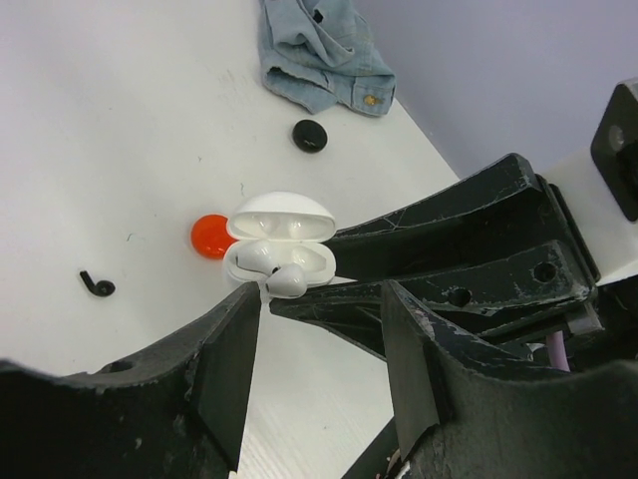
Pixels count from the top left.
The distance between the lens and point x=65, y=155 is 382 millimeters.
Depth-wise, of point x=262, y=90 and point x=159, y=226, the nearer is point x=159, y=226.
The segment joining point x=273, y=347 and point x=65, y=155 has a length of 282 millimeters.
